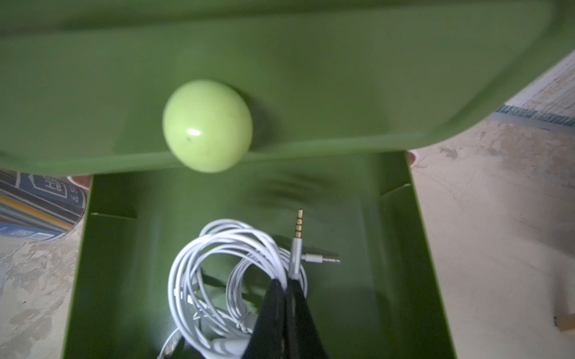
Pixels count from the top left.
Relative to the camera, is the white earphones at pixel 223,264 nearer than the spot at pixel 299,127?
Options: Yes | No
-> No
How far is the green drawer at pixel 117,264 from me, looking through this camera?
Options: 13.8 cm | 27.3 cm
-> 13.8 cm
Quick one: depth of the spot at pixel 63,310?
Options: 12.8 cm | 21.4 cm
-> 21.4 cm
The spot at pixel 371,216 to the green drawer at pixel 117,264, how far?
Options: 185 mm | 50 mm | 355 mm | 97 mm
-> 185 mm
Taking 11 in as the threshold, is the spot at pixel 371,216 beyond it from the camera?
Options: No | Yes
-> No
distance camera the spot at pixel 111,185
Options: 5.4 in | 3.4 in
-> 5.4 in
